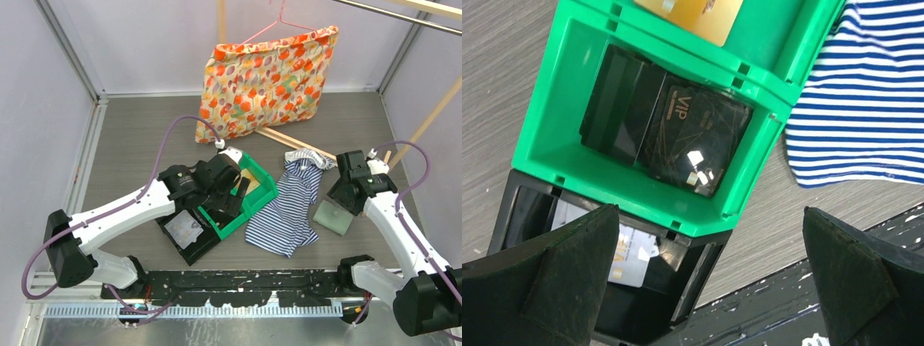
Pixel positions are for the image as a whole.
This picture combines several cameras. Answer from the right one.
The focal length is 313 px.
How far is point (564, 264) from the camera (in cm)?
9.5
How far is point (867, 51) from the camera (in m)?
0.264
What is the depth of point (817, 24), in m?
0.241
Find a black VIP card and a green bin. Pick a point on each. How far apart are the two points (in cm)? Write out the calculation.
Black VIP card: pixel (695, 132), depth ~ 27.7 cm
Green bin: pixel (564, 154), depth ~ 24.8 cm
Gap in the image plane ~ 10.4 cm
Depth gap = 27.7 - 24.8 = 2.9 cm
Straight-line distance = sqrt(gap in the image plane**2 + depth gap**2) = sqrt(10.4**2 + 2.9**2) = 10.8 cm
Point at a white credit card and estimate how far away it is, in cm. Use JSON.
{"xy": [627, 249], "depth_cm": 31.0}
